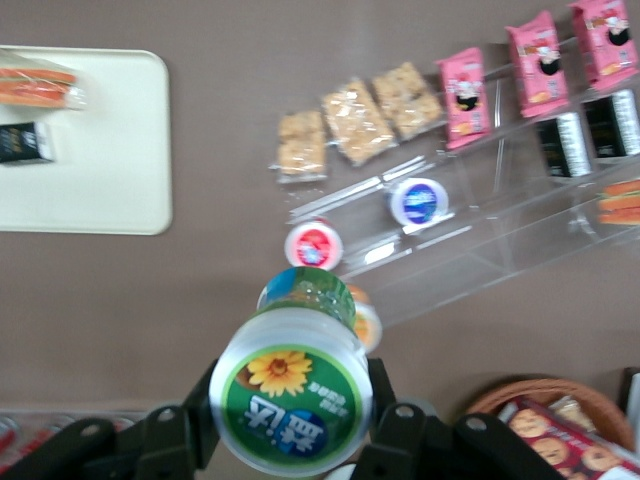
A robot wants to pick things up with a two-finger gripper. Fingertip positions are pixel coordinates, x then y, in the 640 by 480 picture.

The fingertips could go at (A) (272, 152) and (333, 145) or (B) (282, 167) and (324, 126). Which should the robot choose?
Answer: A

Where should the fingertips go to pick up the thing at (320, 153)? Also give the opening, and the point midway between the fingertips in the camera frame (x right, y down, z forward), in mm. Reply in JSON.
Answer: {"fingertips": [[274, 146], [332, 146]], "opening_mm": 83, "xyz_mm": [-30, -134, 550]}

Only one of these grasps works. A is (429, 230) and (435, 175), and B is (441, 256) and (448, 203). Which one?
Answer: A

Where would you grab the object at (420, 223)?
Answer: [[404, 234], [419, 170]]

